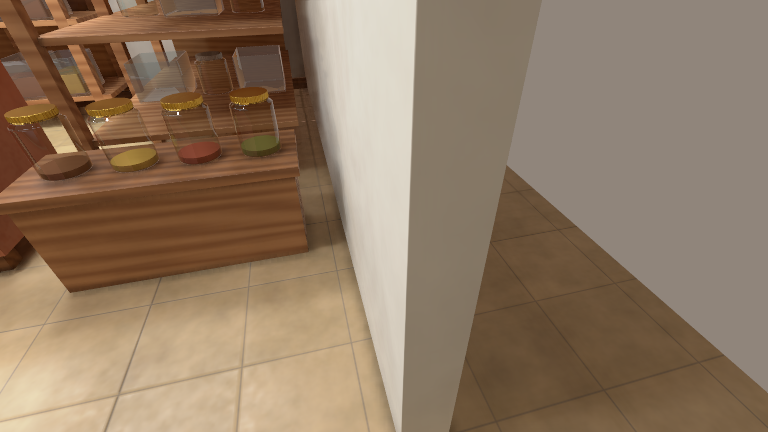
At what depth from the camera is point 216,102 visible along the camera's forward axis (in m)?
2.05

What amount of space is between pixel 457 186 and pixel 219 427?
945 millimetres

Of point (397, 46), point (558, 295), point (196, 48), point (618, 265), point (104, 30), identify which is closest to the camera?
point (397, 46)

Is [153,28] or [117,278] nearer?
[117,278]

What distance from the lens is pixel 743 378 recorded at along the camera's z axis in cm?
102.8

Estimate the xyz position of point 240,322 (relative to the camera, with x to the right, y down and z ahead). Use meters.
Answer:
(-0.497, 0.369, 1.212)

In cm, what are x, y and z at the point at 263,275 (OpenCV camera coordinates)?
(-48.0, 23.7, 139.3)

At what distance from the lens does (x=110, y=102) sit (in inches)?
45.53

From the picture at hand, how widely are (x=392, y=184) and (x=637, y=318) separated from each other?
116.9 centimetres

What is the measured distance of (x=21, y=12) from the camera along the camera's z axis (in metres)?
1.31

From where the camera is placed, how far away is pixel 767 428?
3.014ft

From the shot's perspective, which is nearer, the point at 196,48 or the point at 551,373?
the point at 551,373

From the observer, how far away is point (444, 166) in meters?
0.43

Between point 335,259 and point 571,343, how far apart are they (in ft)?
2.96

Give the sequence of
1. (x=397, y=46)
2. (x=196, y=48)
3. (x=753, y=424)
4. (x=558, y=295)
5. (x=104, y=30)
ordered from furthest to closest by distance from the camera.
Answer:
(x=196, y=48) > (x=104, y=30) > (x=558, y=295) > (x=753, y=424) > (x=397, y=46)

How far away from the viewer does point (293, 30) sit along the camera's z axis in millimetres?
3304

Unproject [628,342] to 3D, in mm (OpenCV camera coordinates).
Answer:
(789, 408, 1129)

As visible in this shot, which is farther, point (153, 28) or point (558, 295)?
point (153, 28)

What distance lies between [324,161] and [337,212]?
0.57 metres

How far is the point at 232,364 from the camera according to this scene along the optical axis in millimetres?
1085

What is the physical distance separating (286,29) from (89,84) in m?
1.64

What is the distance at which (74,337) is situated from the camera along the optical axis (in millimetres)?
1172

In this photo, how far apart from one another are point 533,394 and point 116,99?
161.8cm
